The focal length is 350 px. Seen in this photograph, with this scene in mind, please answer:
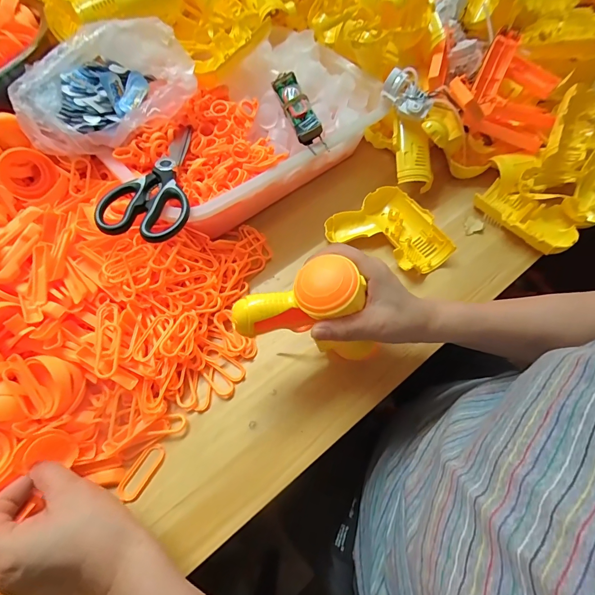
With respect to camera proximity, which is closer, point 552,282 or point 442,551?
point 442,551

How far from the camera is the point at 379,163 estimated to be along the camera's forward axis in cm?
53.8

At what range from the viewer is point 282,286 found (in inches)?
17.53

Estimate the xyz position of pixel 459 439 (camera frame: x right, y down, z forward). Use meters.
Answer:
(0.134, 0.118, 0.287)

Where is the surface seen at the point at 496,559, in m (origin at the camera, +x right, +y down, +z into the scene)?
(0.108, 0.141, 0.187)

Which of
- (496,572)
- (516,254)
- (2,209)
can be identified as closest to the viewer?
(496,572)

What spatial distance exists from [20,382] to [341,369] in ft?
1.03

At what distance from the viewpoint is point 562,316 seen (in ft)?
1.09

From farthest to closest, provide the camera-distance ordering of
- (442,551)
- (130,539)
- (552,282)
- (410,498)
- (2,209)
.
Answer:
(552,282) → (2,209) → (410,498) → (130,539) → (442,551)

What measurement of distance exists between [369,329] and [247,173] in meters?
0.26

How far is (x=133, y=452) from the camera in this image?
34.2cm

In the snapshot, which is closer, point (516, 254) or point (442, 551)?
point (442, 551)

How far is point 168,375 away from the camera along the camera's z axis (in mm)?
361

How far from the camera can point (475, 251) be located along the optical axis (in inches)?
18.23

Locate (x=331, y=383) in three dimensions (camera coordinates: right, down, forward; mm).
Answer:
(37, 94, 380)

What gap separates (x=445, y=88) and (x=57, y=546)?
0.63m

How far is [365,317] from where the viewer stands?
290 millimetres

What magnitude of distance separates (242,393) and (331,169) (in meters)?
0.34

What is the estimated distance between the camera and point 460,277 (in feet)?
1.47

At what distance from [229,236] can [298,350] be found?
0.617ft

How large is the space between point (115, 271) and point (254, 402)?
19.9cm

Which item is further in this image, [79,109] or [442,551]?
[79,109]

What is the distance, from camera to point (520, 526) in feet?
0.61
